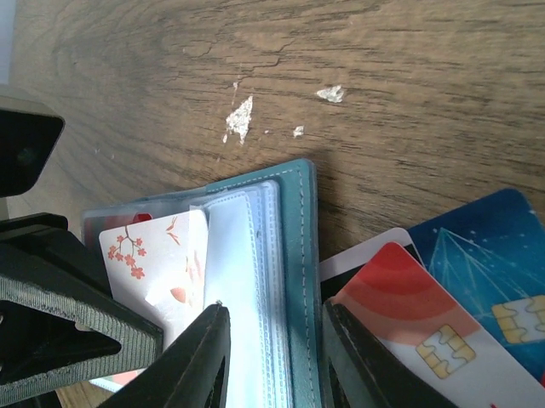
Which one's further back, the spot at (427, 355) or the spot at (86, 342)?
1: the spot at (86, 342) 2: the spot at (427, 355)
1
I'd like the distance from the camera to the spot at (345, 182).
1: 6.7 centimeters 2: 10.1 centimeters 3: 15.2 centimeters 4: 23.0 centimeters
2
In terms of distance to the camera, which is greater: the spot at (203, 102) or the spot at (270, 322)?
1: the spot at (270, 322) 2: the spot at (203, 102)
2
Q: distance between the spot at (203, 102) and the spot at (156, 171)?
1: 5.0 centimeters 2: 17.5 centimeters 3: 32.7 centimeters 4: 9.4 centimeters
1
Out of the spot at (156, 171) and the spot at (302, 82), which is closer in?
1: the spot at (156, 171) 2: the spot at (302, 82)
2
